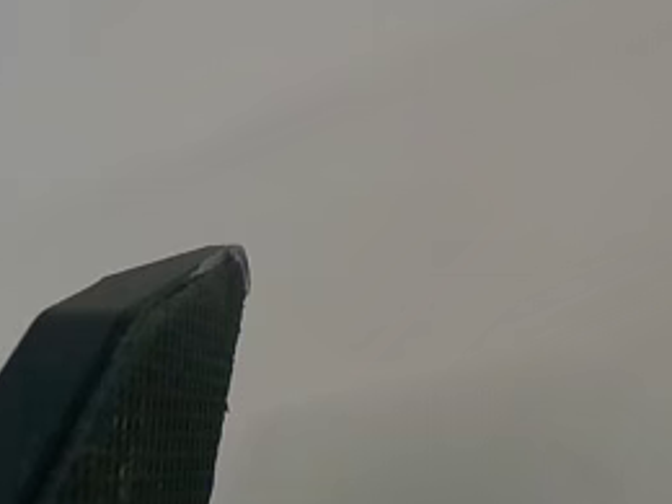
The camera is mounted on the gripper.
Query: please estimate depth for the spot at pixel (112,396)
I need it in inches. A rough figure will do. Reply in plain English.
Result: About 3 inches.
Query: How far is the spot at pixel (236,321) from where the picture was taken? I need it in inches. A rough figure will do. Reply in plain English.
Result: The depth is 4 inches.
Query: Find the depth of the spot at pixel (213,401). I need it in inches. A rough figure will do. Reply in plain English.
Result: 4 inches.
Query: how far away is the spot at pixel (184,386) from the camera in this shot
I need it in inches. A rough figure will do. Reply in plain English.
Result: I'd estimate 3 inches.
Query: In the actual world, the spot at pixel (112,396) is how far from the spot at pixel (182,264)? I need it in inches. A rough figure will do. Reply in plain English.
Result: approx 1 inch
